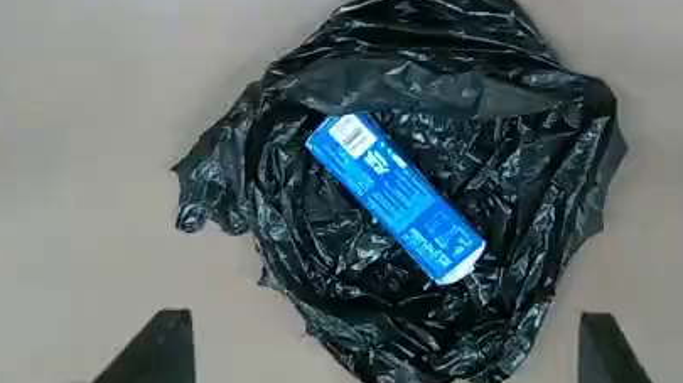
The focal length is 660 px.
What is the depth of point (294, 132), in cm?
58.6
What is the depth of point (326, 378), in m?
0.68
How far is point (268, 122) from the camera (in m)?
0.59
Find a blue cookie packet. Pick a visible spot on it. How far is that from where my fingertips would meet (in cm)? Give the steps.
Where the fingertips would meet: at (390, 323), depth ≈ 15.6 cm
Blue cookie packet: at (398, 199), depth ≈ 57.2 cm
Ahead = object depth − fingertip depth = 57.2 − 15.6 = 41.6 cm
Right of the fingertips ≈ -1.4 cm
Down from the fingertips ≈ 2.7 cm
Distance = √(ahead² + right² + down²) = √(41.6² + (-1.4)² + 2.7²) = 41.7 cm
